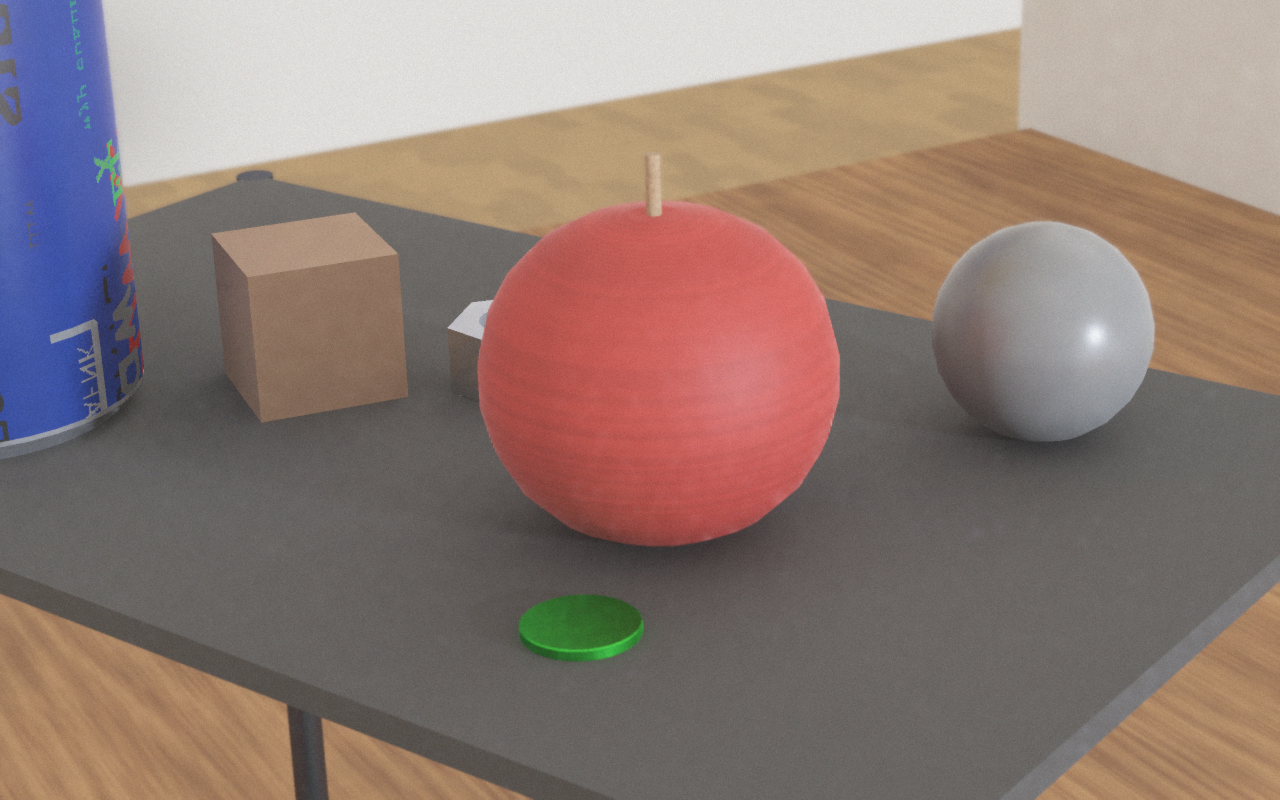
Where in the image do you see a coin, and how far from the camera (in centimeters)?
(580, 627), 38.0 centimeters

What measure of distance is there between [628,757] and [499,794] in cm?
48.4

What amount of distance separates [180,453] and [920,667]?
0.514 ft

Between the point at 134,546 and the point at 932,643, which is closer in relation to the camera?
the point at 932,643

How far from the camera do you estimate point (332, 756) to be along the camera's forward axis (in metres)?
0.85

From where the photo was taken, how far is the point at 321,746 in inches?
26.82

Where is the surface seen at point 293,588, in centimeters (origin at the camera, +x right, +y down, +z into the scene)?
(-5.7, 3.1, 40.0)

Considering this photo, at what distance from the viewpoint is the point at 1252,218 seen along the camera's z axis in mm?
1370

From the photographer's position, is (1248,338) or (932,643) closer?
(932,643)

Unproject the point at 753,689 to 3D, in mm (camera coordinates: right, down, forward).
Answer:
(17, 43, 364)

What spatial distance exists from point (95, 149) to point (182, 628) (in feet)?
0.35

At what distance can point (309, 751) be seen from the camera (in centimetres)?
67.9

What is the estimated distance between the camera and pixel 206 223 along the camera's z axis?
1.919 ft

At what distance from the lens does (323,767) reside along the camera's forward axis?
684 mm

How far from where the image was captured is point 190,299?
21.04 inches

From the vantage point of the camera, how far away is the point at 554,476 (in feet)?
1.28

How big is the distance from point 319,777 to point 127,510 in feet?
0.87

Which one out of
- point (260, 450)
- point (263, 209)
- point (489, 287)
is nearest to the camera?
point (260, 450)
